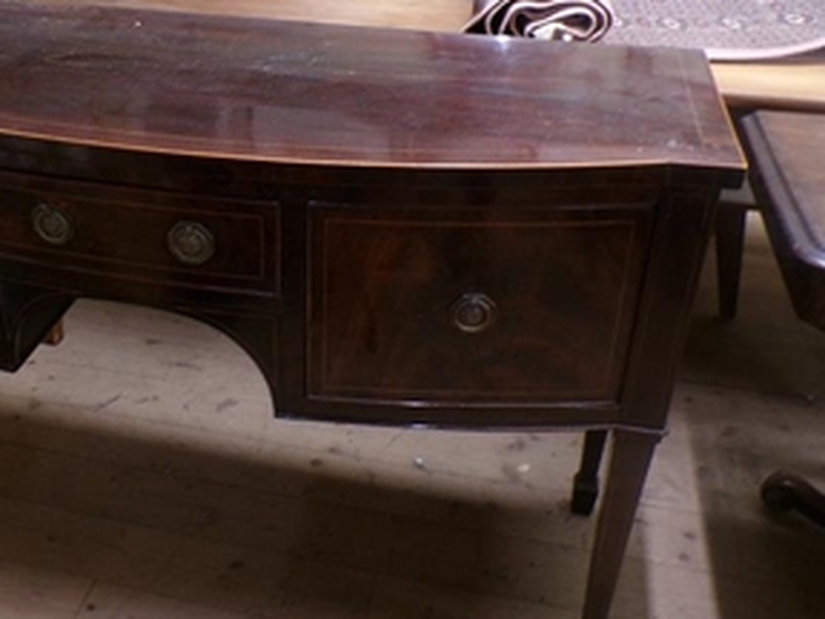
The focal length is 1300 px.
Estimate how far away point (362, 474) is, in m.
2.50
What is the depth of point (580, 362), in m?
1.73
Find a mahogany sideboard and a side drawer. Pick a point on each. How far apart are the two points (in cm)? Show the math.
Mahogany sideboard: at (247, 207), depth: about 165.3 cm
Side drawer: at (474, 305), depth: about 168.3 cm
Difference in the image plane: about 31.8 cm
Depth difference = 168.3 - 165.3 = 3.0 cm
Total distance = sqrt(difference in the image plane^2 + depth difference^2) = sqrt(31.8^2 + 3.0^2) = 31.9 cm
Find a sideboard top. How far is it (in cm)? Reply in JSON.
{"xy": [247, 84], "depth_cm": 184.4}
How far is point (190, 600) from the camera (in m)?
2.18
